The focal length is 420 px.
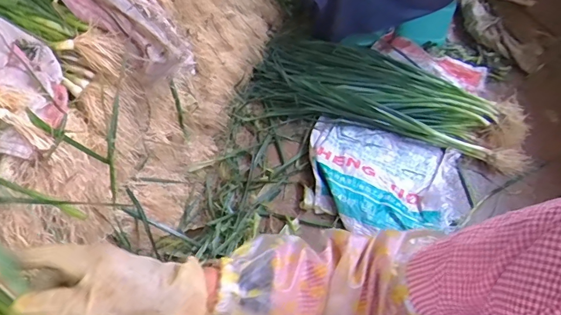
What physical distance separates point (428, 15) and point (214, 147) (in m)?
0.936

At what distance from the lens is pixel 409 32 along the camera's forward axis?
1.553 metres

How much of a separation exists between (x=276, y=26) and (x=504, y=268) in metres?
1.311

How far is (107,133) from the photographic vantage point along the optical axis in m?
0.645

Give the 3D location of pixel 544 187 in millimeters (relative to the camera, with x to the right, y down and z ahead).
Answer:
(795, 90, 1251)

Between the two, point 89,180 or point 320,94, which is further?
point 320,94

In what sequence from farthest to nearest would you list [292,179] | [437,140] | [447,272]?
[437,140]
[292,179]
[447,272]

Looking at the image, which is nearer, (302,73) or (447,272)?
(447,272)

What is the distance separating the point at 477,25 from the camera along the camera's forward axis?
1697 mm

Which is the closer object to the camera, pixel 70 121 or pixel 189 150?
pixel 70 121

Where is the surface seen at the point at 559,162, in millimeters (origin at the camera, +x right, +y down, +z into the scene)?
(872, 16, 1296)

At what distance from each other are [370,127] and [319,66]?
0.981ft

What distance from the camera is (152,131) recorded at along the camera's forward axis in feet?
3.101

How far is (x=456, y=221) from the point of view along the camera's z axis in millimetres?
1116

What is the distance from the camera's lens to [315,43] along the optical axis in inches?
58.78

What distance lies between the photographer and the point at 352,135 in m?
1.251

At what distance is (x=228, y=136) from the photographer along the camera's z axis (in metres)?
1.215

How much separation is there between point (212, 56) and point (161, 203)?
1.374ft

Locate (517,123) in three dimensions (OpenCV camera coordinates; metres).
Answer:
(0.741, -0.107, 1.299)

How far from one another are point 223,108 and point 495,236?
0.937 meters

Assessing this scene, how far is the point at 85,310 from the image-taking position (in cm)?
34.2

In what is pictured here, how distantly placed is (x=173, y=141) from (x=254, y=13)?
556mm

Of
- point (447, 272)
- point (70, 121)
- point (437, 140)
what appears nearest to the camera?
point (447, 272)
